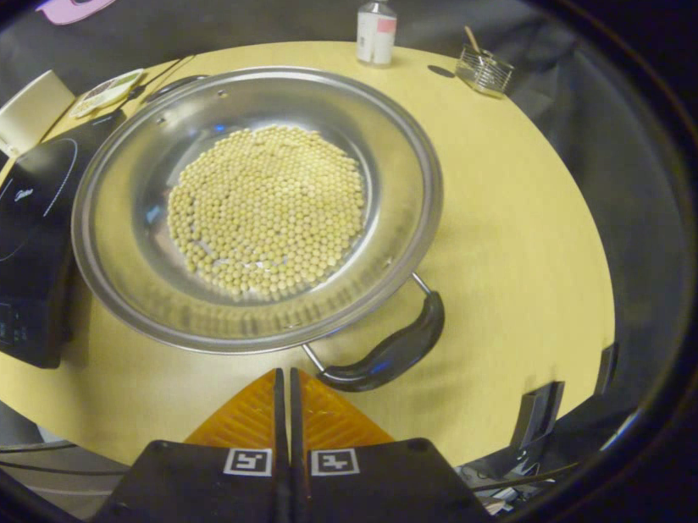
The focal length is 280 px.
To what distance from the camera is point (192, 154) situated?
223mm

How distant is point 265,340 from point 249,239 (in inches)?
4.43

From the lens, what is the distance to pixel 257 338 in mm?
131

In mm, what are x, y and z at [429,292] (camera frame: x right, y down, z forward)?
(68, 28, 218)

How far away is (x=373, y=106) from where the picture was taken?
0.210 metres

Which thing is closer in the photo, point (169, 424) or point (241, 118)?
point (169, 424)

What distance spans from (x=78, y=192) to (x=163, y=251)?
0.322ft

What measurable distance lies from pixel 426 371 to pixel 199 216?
246mm

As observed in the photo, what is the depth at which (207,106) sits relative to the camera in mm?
205

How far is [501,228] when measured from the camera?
0.856 feet

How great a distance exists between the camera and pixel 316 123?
0.826ft

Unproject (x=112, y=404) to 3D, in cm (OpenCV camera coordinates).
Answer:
(-20.0, 15.0, 13.8)

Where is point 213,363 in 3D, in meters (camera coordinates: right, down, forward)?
(-0.101, 0.091, 0.175)

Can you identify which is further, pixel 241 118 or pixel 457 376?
pixel 241 118

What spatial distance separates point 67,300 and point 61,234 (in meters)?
0.071

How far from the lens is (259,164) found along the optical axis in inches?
9.34

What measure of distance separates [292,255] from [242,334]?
3.64 inches

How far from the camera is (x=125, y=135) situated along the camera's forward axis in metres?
0.158

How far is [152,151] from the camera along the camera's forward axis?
19.0 cm

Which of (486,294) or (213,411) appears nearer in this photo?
(213,411)

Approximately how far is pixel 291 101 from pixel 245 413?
0.296 metres
